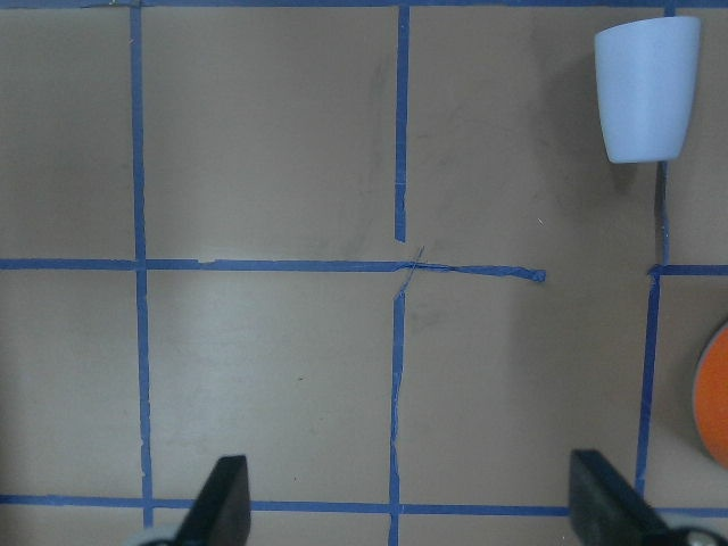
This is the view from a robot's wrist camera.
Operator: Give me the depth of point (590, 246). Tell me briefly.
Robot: About 0.491 m from the camera.
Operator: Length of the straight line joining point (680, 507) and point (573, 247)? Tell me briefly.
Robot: About 0.281 m.
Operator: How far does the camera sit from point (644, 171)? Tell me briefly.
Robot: 0.484 m from the camera.
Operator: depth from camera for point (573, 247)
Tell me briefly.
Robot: 0.491 m or so.
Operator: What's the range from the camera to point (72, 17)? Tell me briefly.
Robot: Depth: 0.473 m.
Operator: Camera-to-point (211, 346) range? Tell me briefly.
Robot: Maybe 0.507 m.
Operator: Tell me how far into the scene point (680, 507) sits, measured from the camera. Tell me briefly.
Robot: Somewhere near 0.517 m.
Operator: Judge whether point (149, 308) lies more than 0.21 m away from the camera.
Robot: Yes
